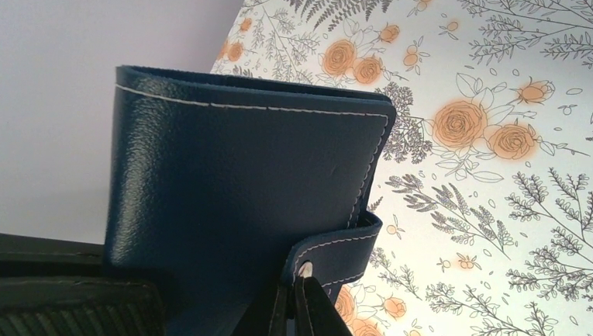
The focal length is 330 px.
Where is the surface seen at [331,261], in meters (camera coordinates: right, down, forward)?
(0.011, 0.029, 0.101)

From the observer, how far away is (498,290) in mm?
241

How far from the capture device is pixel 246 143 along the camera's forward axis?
0.069 meters

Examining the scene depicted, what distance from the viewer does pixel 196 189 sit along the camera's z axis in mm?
68

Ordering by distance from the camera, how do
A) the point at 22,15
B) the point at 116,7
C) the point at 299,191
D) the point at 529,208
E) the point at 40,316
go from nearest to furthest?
the point at 40,316, the point at 299,191, the point at 529,208, the point at 22,15, the point at 116,7

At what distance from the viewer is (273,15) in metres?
0.433

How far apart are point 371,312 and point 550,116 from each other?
0.208m

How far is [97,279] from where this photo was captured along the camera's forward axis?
0.067 meters

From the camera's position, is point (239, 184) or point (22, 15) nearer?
point (239, 184)

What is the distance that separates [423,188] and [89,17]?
0.425 metres

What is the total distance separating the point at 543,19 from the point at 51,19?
48.5 centimetres

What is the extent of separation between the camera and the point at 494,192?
25.3 centimetres

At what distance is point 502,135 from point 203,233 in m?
0.259

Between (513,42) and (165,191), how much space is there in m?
0.297

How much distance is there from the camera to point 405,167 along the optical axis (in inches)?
11.70

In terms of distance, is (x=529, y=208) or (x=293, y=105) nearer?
(x=293, y=105)

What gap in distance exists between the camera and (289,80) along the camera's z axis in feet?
1.304

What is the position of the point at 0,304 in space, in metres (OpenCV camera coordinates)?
(-0.051, 0.024, 0.055)

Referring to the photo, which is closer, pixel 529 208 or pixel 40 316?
pixel 40 316

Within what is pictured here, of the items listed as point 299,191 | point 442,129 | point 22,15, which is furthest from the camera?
point 22,15

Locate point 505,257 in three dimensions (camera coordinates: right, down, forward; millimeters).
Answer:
(152, 65, 242)

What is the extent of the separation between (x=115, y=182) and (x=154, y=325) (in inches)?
1.33

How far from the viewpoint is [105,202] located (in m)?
0.543
